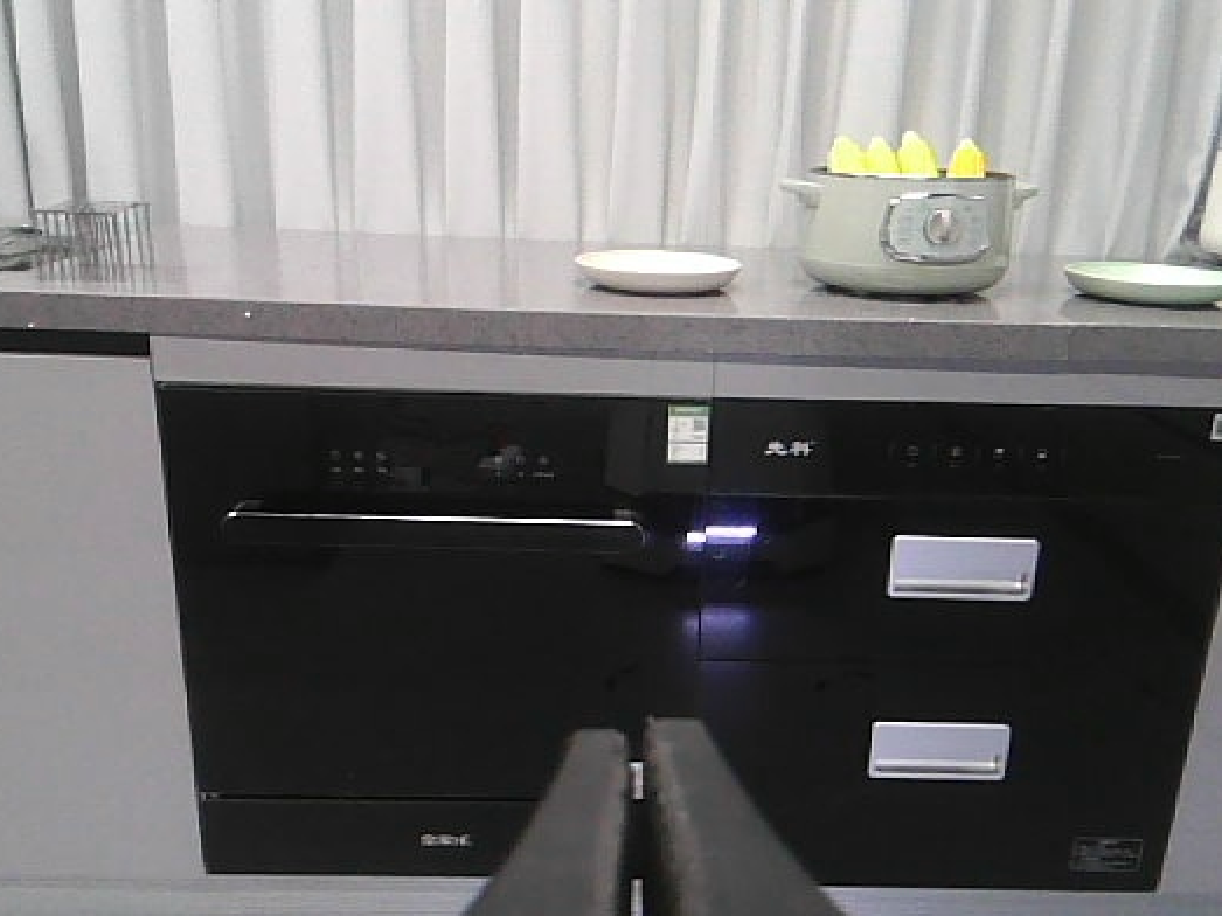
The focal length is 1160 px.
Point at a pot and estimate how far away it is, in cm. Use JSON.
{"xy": [898, 234], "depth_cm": 126.0}
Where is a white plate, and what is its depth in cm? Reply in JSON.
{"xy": [634, 269], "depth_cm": 127.7}
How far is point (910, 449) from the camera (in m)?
1.251
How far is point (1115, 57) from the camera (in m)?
1.708
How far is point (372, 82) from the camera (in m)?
1.707
